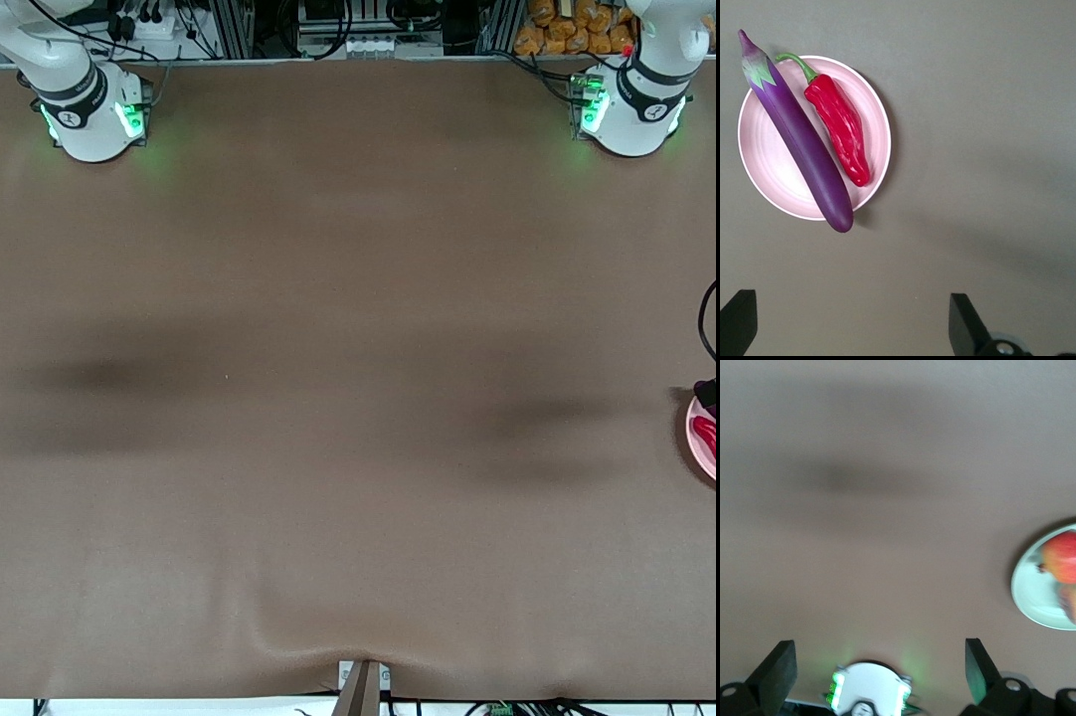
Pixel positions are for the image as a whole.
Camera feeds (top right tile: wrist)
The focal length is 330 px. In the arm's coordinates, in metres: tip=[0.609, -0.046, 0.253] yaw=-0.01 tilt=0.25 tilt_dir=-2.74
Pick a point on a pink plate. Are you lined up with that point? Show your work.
Pink plate: at (769, 180)
Where the gripper would land: (911, 200)
Gap right in the image ≈ -0.188 m
Gap up in the image ≈ 0.023 m
Image right, in the arm's axes = (cos(yaw), sin(yaw)) = (cos(-0.01), sin(-0.01)) = (1.000, -0.010)
Image up, in the arm's axes = (-sin(yaw), cos(yaw)) = (0.010, 1.000)
Move = gap right · image right + gap up · image up = -0.188 · (1.000, -0.010) + 0.023 · (0.010, 1.000) = (-0.188, 0.025) m
Goal = tip + move = (0.609, -0.046) + (-0.188, 0.025) = (0.421, -0.021) m
Distance to move = √((-0.188)² + 0.025²) = 0.190 m
Lined up (within 0.02 m)? 0.190 ≥ 0.02, so no
